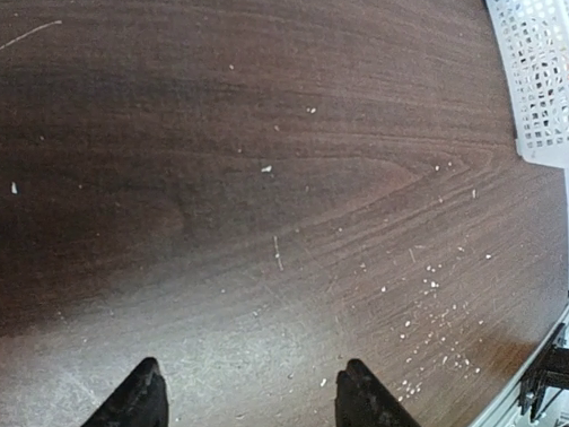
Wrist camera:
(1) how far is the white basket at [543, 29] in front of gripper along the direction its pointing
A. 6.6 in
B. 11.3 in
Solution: B. 11.3 in
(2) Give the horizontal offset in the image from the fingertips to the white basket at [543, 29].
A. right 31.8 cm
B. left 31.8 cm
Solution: A. right 31.8 cm
